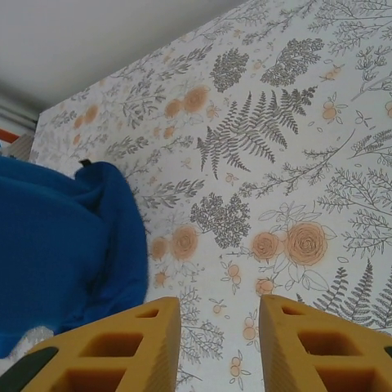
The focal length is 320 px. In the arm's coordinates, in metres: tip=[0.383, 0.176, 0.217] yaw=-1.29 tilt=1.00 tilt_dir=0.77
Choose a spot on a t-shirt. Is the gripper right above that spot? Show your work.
T-shirt: at (38, 237)
Going straight down, the gripper lands at: (377, 317)
Offset right in the picture ≈ -0.297 m
Offset up in the picture ≈ 0.084 m
Picture right, in the arm's axes = (cos(yaw), sin(yaw)) = (cos(-1.29), sin(-1.29)) = (0.277, -0.961)
Picture up, in the arm's axes = (-sin(yaw), cos(yaw)) = (0.961, 0.277)
Move = offset right × picture right + offset up × picture up = -0.297 × (0.277, -0.961) + 0.084 × (0.961, 0.277) = (-0.002, 0.309) m
New position = tip + move = (0.383, 0.176) + (-0.002, 0.309) = (0.381, 0.485) m
Distance to move = √((-0.002)² + 0.309²) = 0.309 m
Lined up (within 0.02 m)? 0.309 ≥ 0.02, so no
